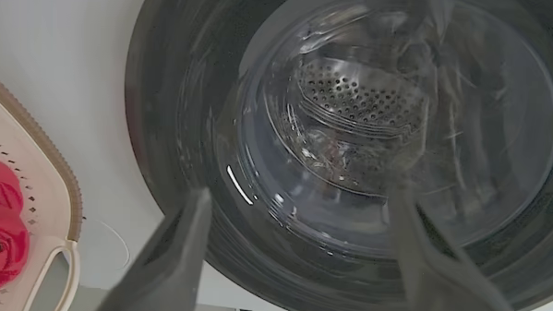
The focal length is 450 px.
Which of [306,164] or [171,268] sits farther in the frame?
[306,164]

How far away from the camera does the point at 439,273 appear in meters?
0.078

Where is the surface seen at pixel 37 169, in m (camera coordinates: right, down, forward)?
(-0.242, 0.014, 0.465)

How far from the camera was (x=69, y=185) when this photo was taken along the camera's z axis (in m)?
0.480

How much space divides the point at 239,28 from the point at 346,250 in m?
0.272

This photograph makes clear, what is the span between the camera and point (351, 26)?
374 mm

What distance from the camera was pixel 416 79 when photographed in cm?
40.5

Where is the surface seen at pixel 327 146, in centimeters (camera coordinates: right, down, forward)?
(5.3, -1.0, 47.2)

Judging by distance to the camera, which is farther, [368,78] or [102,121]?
[102,121]

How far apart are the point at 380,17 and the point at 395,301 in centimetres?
31.0

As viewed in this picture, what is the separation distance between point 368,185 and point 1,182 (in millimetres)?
375

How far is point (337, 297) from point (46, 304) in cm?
30.3

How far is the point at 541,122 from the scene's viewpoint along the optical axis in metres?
0.369

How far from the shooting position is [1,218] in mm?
434

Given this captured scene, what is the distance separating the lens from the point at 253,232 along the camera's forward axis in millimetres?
489

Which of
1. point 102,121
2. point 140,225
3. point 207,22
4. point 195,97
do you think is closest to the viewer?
point 207,22

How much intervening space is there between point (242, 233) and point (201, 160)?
10.1cm

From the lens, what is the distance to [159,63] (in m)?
0.376

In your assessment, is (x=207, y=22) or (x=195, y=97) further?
(x=195, y=97)

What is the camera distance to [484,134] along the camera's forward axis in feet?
1.353

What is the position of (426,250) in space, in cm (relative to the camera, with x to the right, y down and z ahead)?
(2.8, 1.8, 8.3)

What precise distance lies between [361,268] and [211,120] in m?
0.233

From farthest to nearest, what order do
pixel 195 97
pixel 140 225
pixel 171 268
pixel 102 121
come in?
1. pixel 140 225
2. pixel 102 121
3. pixel 195 97
4. pixel 171 268
